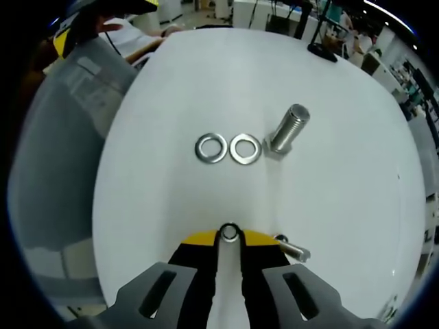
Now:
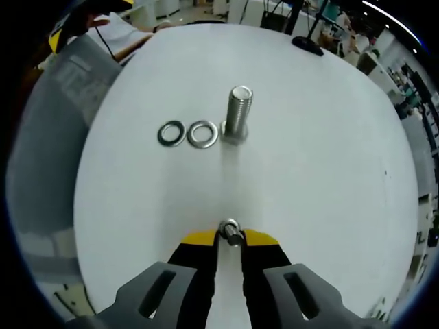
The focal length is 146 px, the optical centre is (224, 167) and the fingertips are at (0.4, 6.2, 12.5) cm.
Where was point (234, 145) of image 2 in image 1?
[277, 160]
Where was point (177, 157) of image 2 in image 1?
[218, 173]
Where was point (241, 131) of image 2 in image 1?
[287, 148]
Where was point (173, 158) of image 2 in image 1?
[216, 176]
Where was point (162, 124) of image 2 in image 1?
[197, 137]
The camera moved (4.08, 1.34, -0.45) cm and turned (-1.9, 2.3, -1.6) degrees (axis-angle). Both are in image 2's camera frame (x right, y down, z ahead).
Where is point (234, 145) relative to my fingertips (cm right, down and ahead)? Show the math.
Match in image 1: (277, 160)
Lens distortion: small
Without the rotation = (277, 160) rotated by (1.9, -2.3, 1.6) degrees = (271, 157)
Shift in x = 271 - 234 = 37 px
Pixels from centre = 271 - 224 = 47 px
Depth = (focal length * move right - pixels from centre * move ahead) / shift = (146 * 4.08 - 47 * (-0.45)) / 37 = (595.68 - (-21.15)) / 37 = 616.83 / 37 = 16.7 cm
Right of the camera = (x - centre x) * depth / focal length = (234 - 224) * 16.7 / 146 = 1.1 cm
Down from the camera = (y - centre y) * depth / focal length = (145 - 167) * 16.7 / 146 = -2.5 cm
Offset = (right, down, depth) - fingertips = (1.1, -2.5, 16.7) - (0.4, 6.2, 12.5) = (0.7, -8.7, 4.2) cm
Between the fingers? no
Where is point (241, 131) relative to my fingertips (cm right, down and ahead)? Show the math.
Match in image 1: (287, 148)
Lens distortion: too large to triangulate
Depth ≈ 14.4 cm
Right of the camera = (x - centre x) * depth / focal length = (241 - 224) * 14.4 / 146 = 1.7 cm
Down from the camera = (y - centre y) * depth / focal length = (131 - 167) * 14.4 / 146 = -3.6 cm
Offset = (right, down, depth) - fingertips = (1.7, -3.6, 14.4) - (0.4, 6.2, 12.5) = (1.3, -9.8, 1.9) cm
Between the fingers? no
